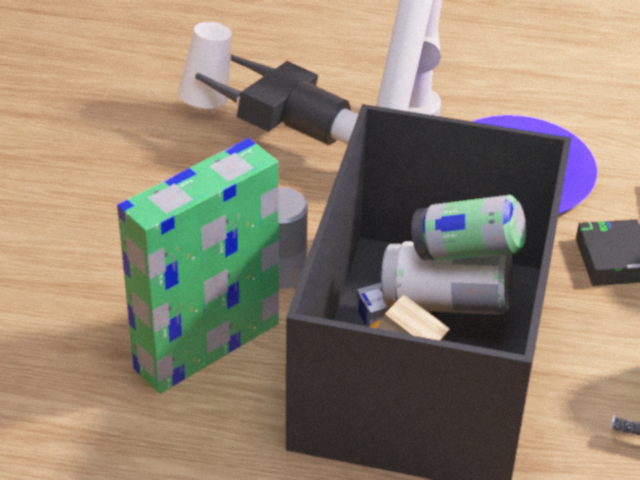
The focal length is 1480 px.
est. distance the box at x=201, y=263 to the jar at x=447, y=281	0.29 m
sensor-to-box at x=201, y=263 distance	1.68 m
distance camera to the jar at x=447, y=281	1.75 m
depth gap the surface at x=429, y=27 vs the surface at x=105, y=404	0.28 m
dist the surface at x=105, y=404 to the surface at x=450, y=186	0.51 m
